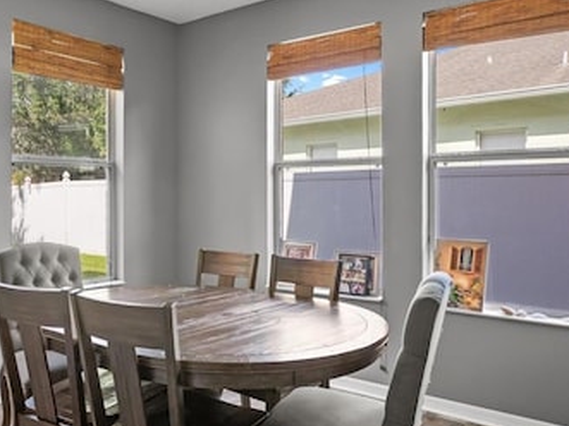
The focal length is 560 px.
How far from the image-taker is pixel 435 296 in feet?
5.76

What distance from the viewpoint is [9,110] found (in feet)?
11.1

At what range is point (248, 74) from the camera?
4.23 m

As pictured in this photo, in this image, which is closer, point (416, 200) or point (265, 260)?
point (416, 200)

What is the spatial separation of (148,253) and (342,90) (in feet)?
6.37

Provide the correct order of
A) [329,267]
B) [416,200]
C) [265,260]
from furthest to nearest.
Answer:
[265,260] → [416,200] → [329,267]

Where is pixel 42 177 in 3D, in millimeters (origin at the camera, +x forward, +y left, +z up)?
(3654, 1631, 237)

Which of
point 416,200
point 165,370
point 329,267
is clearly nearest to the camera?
point 165,370

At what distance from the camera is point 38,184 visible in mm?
3633

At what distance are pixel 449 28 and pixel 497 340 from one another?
71.6 inches

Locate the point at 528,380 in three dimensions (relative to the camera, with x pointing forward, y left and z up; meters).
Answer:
(3.15, -1.30, -0.90)

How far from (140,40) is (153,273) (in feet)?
6.03

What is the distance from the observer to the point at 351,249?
3.85m

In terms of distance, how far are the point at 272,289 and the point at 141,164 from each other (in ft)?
5.95

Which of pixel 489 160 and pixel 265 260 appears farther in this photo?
pixel 265 260

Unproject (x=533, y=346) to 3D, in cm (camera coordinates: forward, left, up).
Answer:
(314, -132, -71)

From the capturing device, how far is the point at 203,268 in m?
3.38

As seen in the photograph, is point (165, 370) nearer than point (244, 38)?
Yes

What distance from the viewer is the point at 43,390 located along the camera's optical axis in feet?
6.59

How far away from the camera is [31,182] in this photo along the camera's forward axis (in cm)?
358

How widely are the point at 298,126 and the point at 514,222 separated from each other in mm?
1594

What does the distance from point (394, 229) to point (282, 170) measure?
101 centimetres

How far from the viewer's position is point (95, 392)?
1849 millimetres
